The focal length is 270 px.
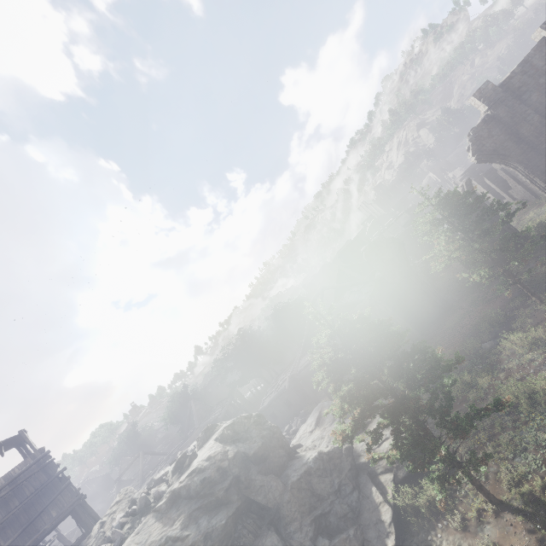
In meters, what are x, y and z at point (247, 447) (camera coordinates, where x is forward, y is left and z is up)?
(12.88, 1.19, -8.23)

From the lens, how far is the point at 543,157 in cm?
2017

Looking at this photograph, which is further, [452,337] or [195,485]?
[452,337]

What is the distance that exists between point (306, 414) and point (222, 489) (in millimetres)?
17918

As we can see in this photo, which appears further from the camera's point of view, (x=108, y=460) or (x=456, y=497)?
(x=108, y=460)

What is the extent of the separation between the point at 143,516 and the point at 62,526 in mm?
68164

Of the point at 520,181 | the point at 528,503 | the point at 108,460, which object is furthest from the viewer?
the point at 108,460

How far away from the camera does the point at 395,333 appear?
31.1 ft

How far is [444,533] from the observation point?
887 cm

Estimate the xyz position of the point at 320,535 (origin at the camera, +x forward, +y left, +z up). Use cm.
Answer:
(1043, -181, -1002)

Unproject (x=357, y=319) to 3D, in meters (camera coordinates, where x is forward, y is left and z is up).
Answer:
(9.74, -3.00, -1.66)

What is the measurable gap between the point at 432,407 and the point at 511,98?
2417 cm

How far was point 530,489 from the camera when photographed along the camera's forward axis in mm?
8078

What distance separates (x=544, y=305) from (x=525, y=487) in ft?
30.9

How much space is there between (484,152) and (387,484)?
934 inches

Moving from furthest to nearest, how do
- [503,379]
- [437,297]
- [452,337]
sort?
[437,297] → [452,337] → [503,379]

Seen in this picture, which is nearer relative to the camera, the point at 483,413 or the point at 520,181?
the point at 483,413

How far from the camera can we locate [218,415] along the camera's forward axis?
35.4 m

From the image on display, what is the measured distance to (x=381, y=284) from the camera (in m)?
25.6

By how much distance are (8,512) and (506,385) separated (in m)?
26.2

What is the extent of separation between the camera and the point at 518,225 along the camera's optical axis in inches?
1049

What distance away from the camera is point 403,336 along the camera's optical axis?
872 centimetres

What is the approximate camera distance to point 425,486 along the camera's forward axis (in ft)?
33.9
